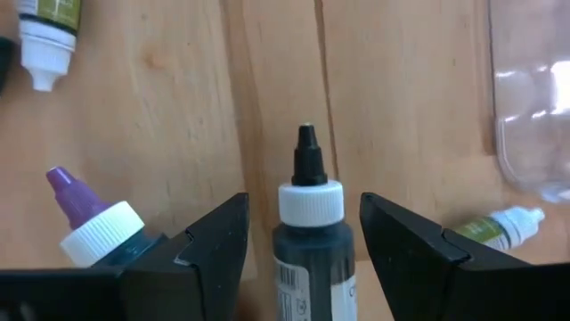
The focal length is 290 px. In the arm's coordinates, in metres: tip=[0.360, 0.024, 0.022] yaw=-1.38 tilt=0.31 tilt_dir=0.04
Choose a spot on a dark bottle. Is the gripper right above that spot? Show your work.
Dark bottle: pixel (313, 243)
Where the gripper would land: (312, 209)
Offset right in the picture ≈ -0.001 m
Offset up in the picture ≈ -0.010 m
Picture right, in the arm's axes = (cos(yaw), sin(yaw)) = (cos(-1.38), sin(-1.38)) = (0.190, -0.982)
Picture up, in the arm's axes = (-sin(yaw), cos(yaw)) = (0.982, 0.190)
Move = offset right × picture right + offset up × picture up = -0.001 × (0.190, -0.982) + (-0.010) × (0.982, 0.190) = (-0.010, -0.001) m
New position = tip + move = (0.360, 0.024) + (-0.010, -0.001) = (0.350, 0.023) m
Distance to move = √((-0.010)² + (-0.001)²) = 0.010 m
Lined up (within 0.02 m)? 0.010 < 0.02, so yes
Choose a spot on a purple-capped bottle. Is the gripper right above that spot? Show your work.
Purple-capped bottle: pixel (108, 241)
Where the gripper would land: (312, 209)
Offset right in the picture ≈ -0.074 m
Offset up in the picture ≈ -0.011 m
Picture right, in the arm's axes = (cos(yaw), sin(yaw)) = (cos(-1.38), sin(-1.38)) = (0.190, -0.982)
Picture up, in the arm's axes = (-sin(yaw), cos(yaw)) = (0.982, 0.190)
Move = offset right × picture right + offset up × picture up = -0.074 × (0.190, -0.982) + (-0.011) × (0.982, 0.190) = (-0.025, 0.071) m
New position = tip + move = (0.360, 0.024) + (-0.025, 0.071) = (0.335, 0.095) m
Distance to move = √((-0.025)² + 0.071²) = 0.075 m
Lined up (within 0.02 m)? 0.075 ≥ 0.02, so no
